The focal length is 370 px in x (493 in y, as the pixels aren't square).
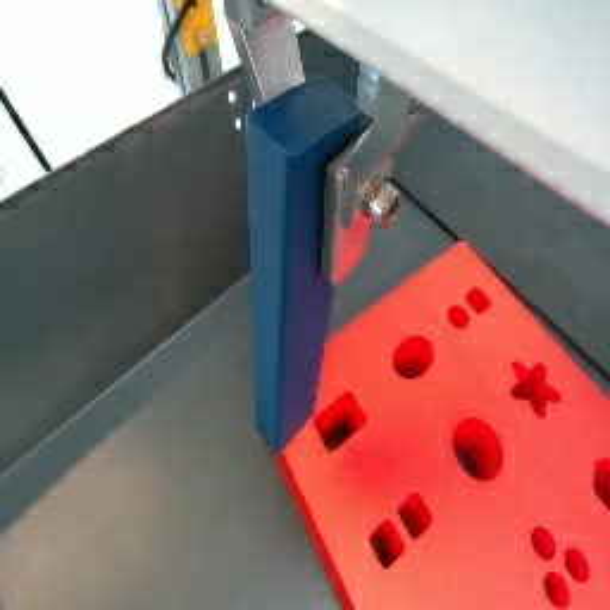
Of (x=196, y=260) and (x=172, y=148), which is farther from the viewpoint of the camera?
(x=196, y=260)

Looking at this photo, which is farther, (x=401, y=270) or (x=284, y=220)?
(x=401, y=270)

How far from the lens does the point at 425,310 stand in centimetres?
32.5

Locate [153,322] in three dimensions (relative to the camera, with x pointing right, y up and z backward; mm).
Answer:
(-139, -13, -357)

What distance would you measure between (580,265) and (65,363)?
0.48m

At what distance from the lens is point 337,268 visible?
0.13 metres

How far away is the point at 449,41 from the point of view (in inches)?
2.76

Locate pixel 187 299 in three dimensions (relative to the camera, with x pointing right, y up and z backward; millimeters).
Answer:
(-111, 5, -372)

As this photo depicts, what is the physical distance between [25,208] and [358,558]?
11.52 inches

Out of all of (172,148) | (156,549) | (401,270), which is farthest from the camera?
(401,270)

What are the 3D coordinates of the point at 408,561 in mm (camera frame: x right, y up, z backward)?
(72, -125, -239)

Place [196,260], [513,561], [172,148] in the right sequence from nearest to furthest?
[513,561]
[172,148]
[196,260]

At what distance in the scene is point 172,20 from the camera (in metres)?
0.33

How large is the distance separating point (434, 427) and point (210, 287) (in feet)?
0.77

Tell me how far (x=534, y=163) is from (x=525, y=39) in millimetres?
16

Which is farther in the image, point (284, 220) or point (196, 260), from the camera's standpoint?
point (196, 260)

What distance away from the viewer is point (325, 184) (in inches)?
4.63

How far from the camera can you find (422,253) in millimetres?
418

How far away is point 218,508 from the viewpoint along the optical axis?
303mm

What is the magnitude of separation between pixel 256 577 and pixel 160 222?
0.23m

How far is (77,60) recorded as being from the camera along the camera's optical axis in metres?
0.34

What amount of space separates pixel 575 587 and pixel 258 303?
24.5cm

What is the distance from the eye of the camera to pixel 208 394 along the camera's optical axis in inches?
13.69
